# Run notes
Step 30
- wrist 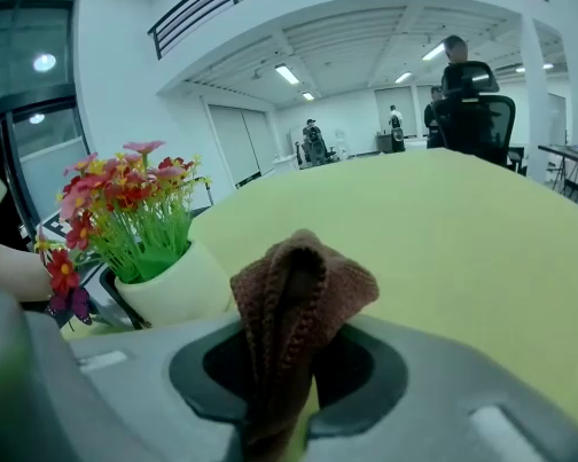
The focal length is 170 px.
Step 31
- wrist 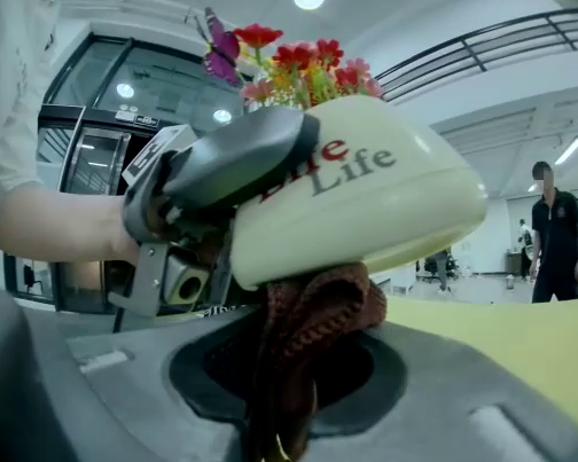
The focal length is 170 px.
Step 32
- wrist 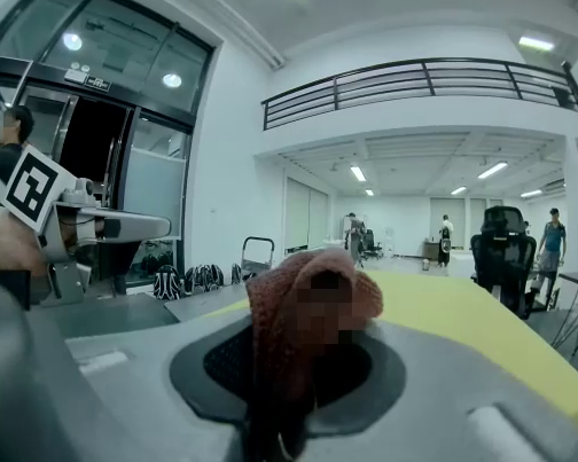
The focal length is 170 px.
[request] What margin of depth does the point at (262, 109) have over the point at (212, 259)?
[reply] 0.49 meters.
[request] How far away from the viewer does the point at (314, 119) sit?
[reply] 2.44 meters.
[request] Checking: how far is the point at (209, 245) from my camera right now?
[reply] 2.62 meters.
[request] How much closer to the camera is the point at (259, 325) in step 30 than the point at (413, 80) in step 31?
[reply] 1.52 meters.
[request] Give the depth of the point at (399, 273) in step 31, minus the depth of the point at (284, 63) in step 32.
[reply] 0.94 meters.
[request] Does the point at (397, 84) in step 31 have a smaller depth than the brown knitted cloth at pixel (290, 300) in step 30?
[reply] No.
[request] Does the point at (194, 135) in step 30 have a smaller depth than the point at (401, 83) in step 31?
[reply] No.
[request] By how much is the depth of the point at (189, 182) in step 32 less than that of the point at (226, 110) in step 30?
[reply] 1.23 meters.
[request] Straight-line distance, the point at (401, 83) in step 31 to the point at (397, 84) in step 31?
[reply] 0.07 meters.
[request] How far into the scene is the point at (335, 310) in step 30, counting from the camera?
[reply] 0.08 meters.
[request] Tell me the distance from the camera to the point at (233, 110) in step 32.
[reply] 2.62 meters.
